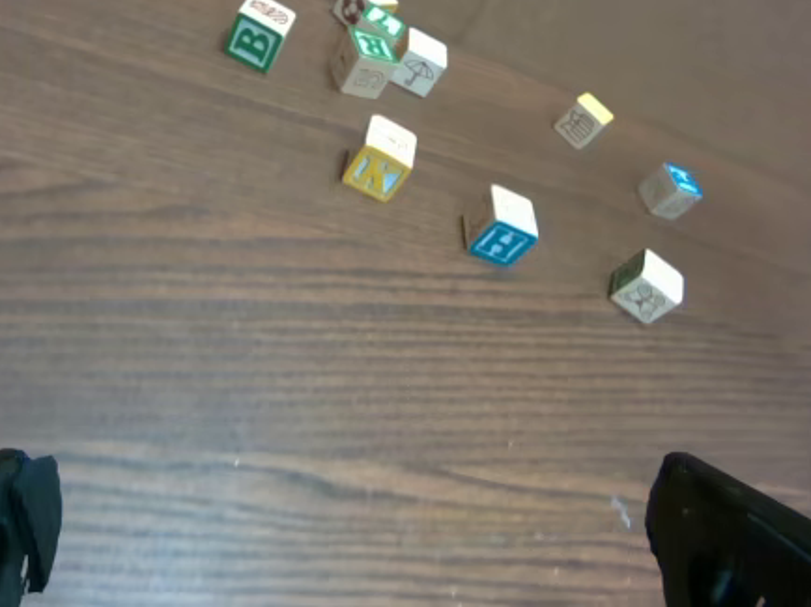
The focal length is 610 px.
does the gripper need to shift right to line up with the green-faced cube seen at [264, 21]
Nope
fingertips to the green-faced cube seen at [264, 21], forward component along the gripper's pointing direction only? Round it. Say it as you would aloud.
Thirty-one centimetres
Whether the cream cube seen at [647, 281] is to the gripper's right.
Yep
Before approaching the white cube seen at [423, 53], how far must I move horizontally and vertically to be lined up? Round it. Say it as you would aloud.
Six centimetres right, two centimetres up
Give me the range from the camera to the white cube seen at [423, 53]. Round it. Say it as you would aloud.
Forty-two centimetres
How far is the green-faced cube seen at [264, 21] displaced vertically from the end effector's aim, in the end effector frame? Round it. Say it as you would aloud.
Five centimetres up
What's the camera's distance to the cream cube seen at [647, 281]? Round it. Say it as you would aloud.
Thirty-eight centimetres
